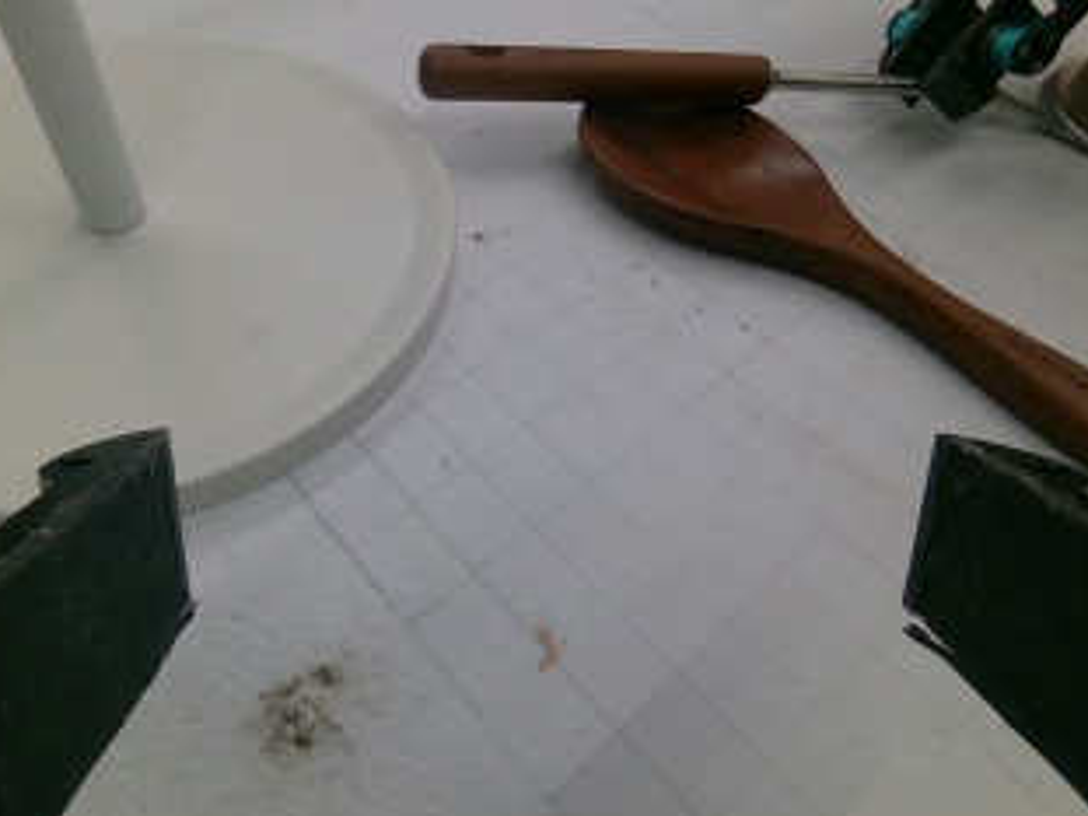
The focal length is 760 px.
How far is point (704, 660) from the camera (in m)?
0.172
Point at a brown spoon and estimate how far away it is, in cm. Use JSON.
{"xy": [708, 169], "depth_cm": 26.2}
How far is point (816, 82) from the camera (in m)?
0.289
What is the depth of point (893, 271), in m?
0.230
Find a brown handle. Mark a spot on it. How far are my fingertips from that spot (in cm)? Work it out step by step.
Where the fingertips would meet: pixel (534, 469), depth ≈ 11.4 cm
Brown handle: pixel (467, 71), depth ≈ 25.7 cm
Ahead = object depth - fingertip depth = 25.7 - 11.4 = 14.3 cm
Right of the fingertips ≈ -1.0 cm
Down from the fingertips ≈ -12.5 cm
Total distance = sqrt(ahead^2 + right^2 + down^2) = sqrt(14.3^2 + (-1.0)^2 + (-12.5)^2) = 19.0 cm
